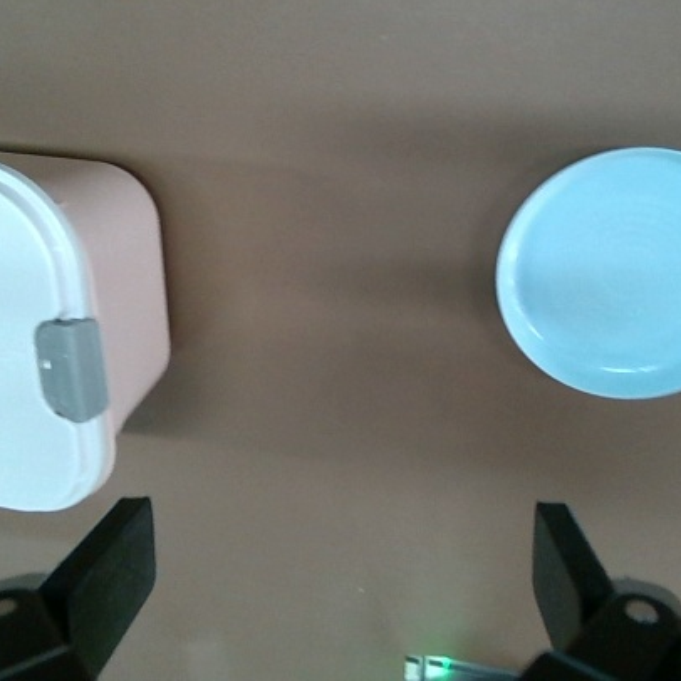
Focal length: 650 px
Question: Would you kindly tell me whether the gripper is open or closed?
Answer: The gripper is open, with its two black fingers spread well apart.

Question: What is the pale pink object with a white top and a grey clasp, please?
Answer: A lidded container

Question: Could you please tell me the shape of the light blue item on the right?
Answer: Round

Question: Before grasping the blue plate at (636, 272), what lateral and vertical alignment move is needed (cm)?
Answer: right by 18.5 cm, up by 3.1 cm

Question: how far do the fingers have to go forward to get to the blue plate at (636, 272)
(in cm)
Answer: around 29.8 cm

